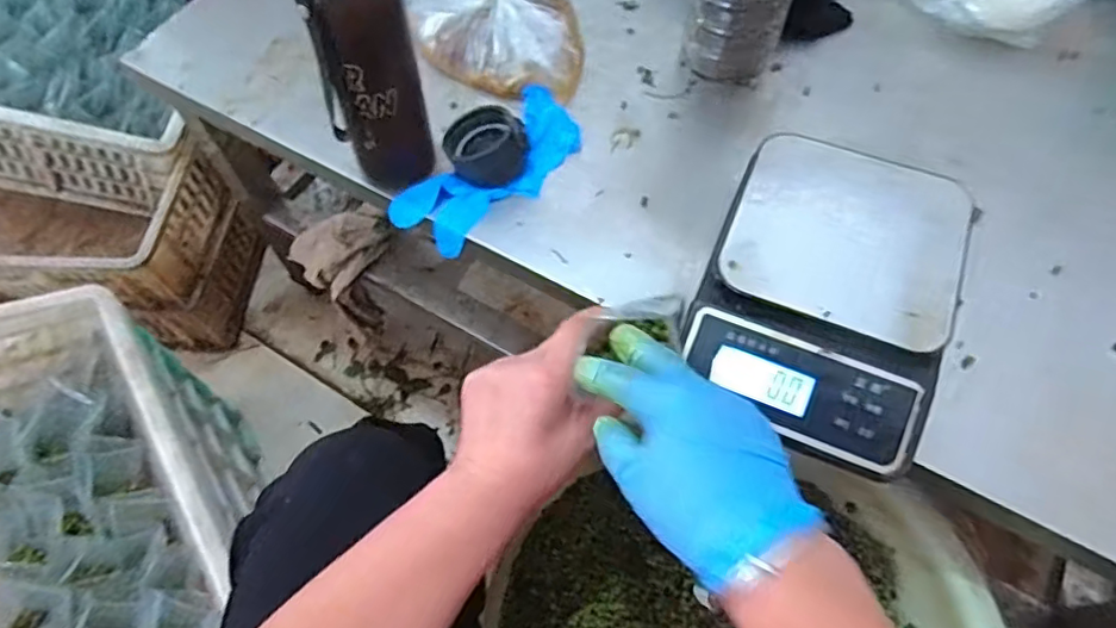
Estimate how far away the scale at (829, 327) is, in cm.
46.3
